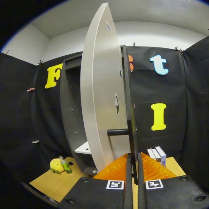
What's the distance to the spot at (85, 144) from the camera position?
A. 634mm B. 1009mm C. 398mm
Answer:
A
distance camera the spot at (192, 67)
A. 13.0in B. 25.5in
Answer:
B
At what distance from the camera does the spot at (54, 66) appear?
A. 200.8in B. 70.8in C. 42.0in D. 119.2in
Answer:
C
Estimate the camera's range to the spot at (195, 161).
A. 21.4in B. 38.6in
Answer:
A
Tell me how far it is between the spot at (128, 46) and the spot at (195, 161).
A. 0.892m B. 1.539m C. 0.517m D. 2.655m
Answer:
B
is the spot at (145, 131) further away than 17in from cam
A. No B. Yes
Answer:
B
